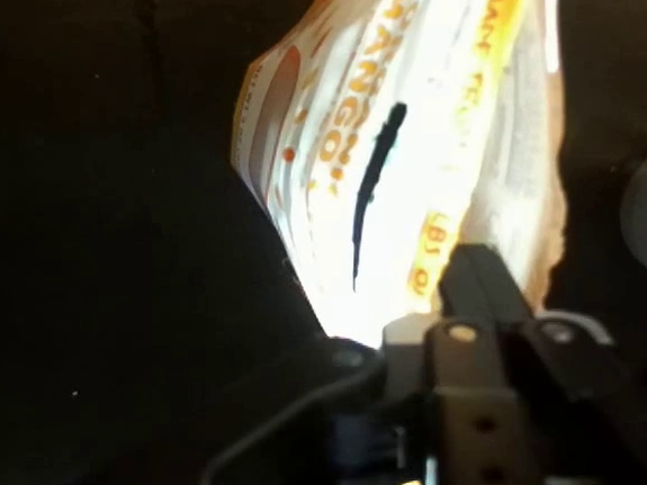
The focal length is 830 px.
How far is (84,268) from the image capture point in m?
0.338

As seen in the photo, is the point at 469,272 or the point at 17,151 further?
the point at 17,151

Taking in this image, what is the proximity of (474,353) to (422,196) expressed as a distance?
0.166 ft

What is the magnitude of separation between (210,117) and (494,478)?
0.259 metres

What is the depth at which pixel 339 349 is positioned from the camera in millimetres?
122

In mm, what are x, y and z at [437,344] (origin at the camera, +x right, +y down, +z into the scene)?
(17, 15, 126)

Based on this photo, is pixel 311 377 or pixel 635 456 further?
pixel 311 377

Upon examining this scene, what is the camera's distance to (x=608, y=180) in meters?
0.356

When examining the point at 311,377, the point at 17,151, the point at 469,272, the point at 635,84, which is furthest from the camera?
the point at 635,84

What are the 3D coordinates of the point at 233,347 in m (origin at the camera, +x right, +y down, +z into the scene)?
(-0.038, 0.044, 0.354)

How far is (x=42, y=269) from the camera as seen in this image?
1.104ft

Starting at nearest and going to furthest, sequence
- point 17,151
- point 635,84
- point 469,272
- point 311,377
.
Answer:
1. point 311,377
2. point 469,272
3. point 17,151
4. point 635,84

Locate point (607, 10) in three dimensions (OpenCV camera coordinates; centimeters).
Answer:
(11.7, -9.6, 33.7)

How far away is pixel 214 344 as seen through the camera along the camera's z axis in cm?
35.3

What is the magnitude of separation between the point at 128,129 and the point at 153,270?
0.193 feet

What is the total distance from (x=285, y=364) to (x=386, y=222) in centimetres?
5.9

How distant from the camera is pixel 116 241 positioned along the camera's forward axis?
1.106 feet

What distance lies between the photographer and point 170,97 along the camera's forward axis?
1.067ft

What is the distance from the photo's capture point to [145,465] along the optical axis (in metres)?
0.099

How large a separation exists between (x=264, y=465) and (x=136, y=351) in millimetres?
259

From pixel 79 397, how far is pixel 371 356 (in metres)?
0.260

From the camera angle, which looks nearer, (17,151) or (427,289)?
(427,289)

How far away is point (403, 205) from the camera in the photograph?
169 mm
